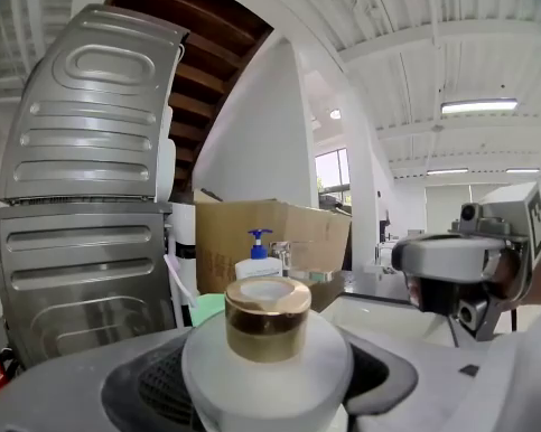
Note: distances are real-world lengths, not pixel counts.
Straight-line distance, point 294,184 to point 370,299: 855 mm.
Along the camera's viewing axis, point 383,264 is 1001 mm out.
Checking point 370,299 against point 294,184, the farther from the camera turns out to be point 294,184.
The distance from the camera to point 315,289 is 560 mm.
